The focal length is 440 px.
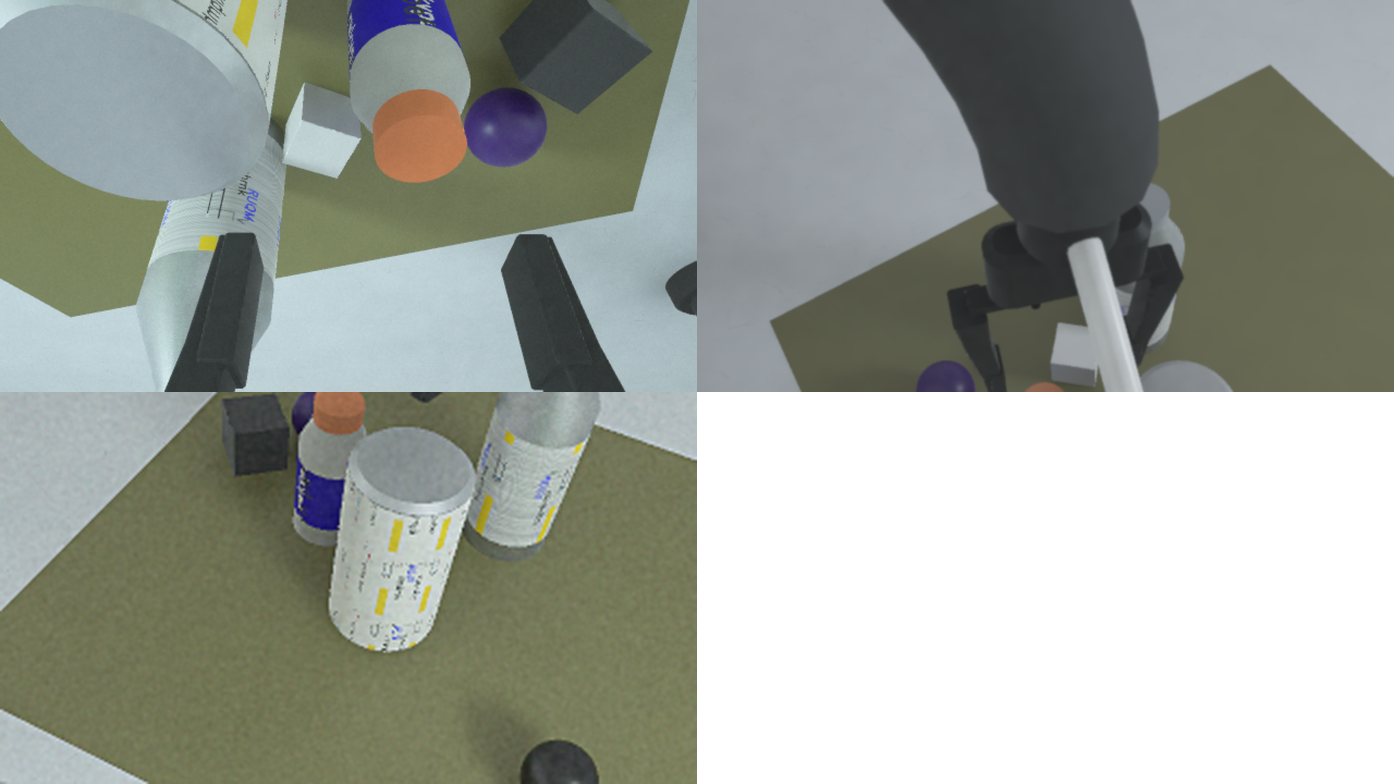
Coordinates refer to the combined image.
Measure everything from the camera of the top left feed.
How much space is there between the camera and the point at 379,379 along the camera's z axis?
0.609 m

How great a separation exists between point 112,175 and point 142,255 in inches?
10.78

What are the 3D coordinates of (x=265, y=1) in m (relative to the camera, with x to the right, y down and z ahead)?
(-0.023, -0.054, 0.123)

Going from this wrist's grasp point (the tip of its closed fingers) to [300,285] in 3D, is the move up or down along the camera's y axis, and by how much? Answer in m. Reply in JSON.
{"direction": "down", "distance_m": 0.067}

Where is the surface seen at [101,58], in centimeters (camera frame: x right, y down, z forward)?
(-5.2, -2.9, 9.3)

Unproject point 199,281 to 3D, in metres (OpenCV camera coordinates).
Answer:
(-0.060, 0.035, 0.180)

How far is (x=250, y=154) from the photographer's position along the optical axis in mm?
116

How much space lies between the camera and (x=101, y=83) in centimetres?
9.8

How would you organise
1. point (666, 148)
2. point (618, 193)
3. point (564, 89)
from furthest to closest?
point (618, 193) > point (666, 148) > point (564, 89)

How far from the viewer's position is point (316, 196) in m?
0.315

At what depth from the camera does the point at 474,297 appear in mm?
436

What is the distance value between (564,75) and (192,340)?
18.4cm

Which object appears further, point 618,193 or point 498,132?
point 618,193

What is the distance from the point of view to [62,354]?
1.709 feet

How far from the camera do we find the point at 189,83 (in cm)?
9.8

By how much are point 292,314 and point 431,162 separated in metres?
0.344

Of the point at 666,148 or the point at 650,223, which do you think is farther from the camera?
the point at 650,223

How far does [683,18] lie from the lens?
219mm

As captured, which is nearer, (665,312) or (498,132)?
(498,132)

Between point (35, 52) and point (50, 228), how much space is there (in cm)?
29.8

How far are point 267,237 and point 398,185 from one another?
0.123 meters

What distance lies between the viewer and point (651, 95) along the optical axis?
0.836ft

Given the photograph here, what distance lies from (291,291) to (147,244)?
134mm

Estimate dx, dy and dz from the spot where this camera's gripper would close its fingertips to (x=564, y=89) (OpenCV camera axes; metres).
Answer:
(0.089, -0.064, 0.077)

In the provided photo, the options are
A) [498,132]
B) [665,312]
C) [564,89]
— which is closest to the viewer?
[564,89]

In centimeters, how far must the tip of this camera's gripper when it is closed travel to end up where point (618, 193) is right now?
26.7

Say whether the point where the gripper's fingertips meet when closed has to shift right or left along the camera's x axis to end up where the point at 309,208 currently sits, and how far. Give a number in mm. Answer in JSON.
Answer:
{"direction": "left", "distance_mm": 39}
